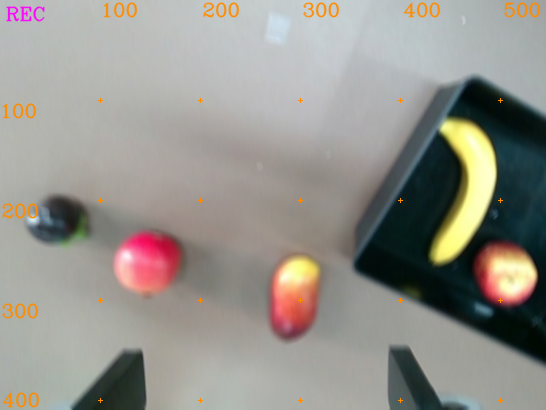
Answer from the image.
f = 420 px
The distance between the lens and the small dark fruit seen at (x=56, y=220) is 53.4 centimetres.
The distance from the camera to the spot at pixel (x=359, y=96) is 50.0 centimetres.
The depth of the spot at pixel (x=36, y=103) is 53.8 centimetres.
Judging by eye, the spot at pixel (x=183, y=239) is 58.0 centimetres from the camera.
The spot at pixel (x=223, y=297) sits 60.3 centimetres from the camera.
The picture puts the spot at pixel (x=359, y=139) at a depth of 51.6 centimetres.
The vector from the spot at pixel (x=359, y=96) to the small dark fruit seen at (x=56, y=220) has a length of 41.0 centimetres.
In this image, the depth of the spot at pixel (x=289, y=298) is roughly 53.7 centimetres.
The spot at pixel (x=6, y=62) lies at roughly 52.6 centimetres from the camera.
